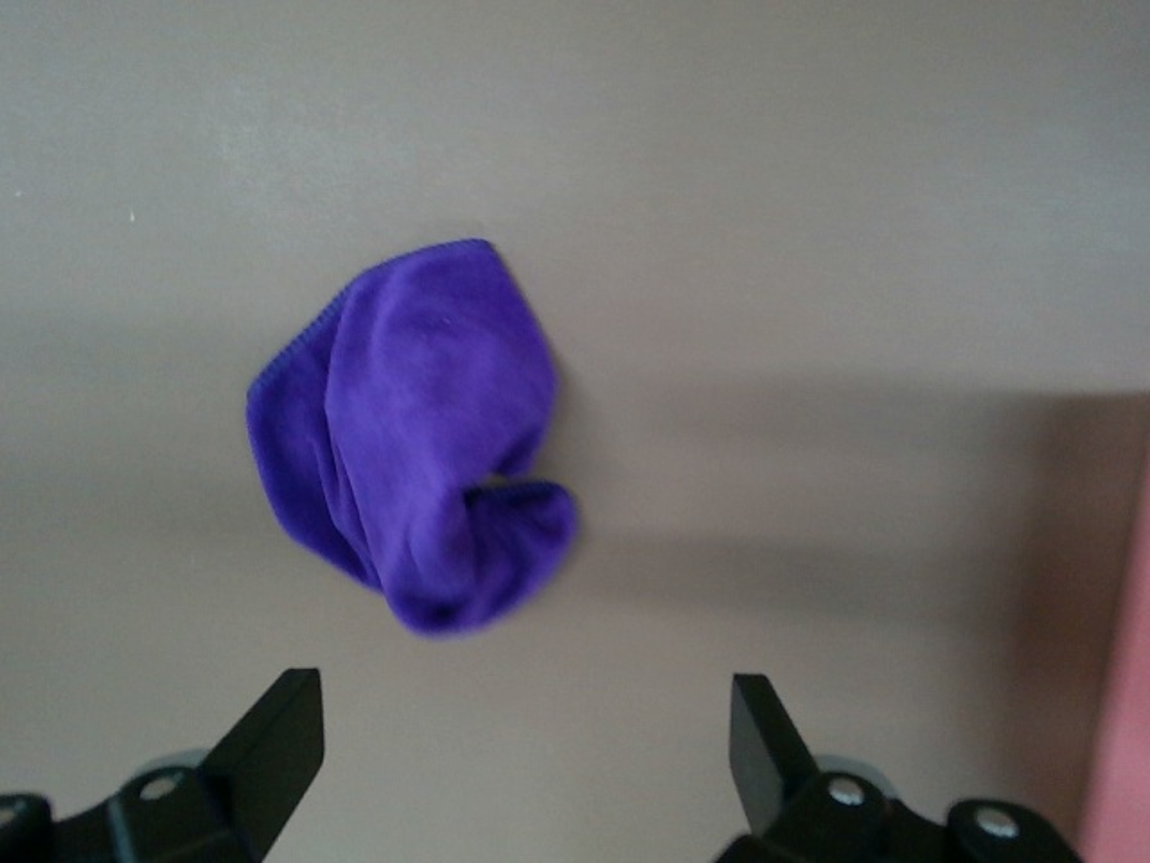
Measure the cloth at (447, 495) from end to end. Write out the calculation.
Actual span ≈ 16.9 cm
Endpoints: (338, 295), (510, 609)
Apparent span = √((510 − 338)² + (609 − 295)²) = 358 px
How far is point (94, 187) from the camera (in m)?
0.329
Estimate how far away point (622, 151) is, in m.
0.308
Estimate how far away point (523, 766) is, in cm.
38.7
